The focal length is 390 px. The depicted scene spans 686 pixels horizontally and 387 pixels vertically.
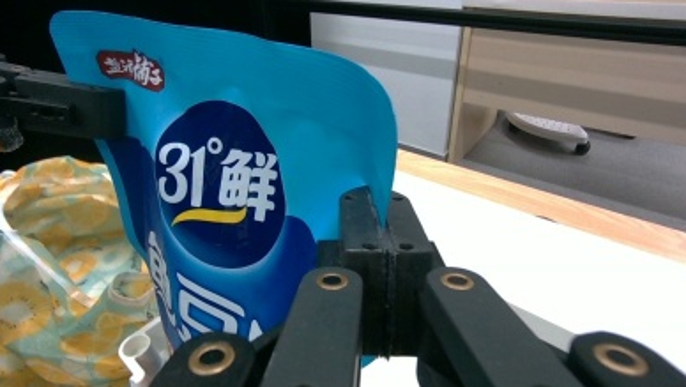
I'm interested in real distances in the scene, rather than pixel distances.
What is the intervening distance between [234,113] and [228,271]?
0.070 m

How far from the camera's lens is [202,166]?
0.162 metres

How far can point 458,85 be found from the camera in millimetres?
1513

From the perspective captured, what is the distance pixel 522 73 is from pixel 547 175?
507 mm

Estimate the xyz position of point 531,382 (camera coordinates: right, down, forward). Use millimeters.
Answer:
(23, 23, 46)

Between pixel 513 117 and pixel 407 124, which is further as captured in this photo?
pixel 513 117

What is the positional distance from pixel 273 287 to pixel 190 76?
9.3cm

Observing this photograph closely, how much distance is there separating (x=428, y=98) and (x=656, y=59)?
727mm

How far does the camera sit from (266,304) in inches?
6.58

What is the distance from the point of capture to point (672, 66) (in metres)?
1.118

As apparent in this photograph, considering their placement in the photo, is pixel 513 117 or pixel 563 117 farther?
pixel 513 117

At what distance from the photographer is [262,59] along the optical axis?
12.5cm

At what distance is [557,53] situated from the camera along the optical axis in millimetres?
1273

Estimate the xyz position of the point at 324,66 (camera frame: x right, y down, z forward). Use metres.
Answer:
(-0.005, -0.037, 0.110)

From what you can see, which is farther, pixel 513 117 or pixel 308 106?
pixel 513 117

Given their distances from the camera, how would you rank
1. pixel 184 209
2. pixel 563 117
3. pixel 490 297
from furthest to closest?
pixel 563 117 → pixel 184 209 → pixel 490 297

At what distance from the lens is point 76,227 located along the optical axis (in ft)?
1.387

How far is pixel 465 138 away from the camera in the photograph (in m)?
1.745

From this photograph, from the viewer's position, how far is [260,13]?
1470mm

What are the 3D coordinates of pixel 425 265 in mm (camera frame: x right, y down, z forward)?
(17, 15, 80)

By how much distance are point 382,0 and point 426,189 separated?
1.229 meters

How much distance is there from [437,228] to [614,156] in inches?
68.66

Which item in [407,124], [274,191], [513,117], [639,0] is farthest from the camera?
[513,117]
